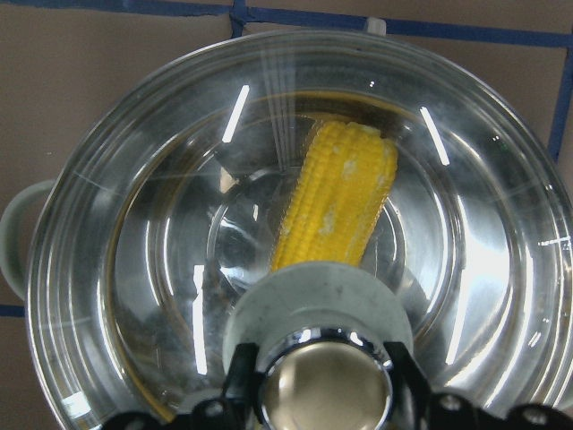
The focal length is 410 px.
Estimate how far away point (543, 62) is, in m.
0.295
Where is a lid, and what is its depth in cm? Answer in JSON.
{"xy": [158, 228], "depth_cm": 24.4}
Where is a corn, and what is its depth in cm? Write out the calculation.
Location: (341, 193)
Edges: (295, 189), (377, 218)
Apparent size = sqrt((377 - 295)^2 + (218 - 189)^2) = 87 px
Actual size: about 4.8 cm
Distance = focal length * actual size / apparent size = 410 * 4.8 / 87 = 22.6 cm
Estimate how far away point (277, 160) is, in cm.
26.6
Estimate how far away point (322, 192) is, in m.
0.222
